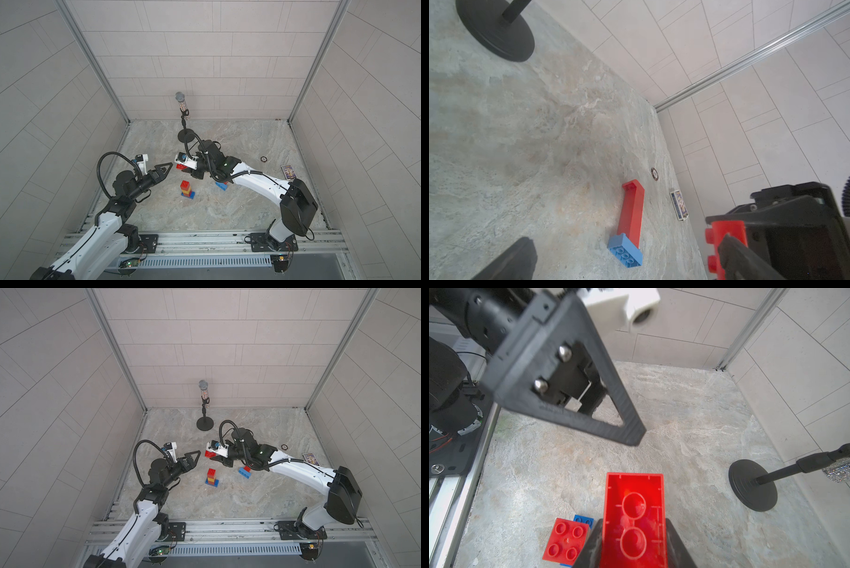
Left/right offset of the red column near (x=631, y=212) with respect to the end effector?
0.4 cm right
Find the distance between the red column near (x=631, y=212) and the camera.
37.5 cm
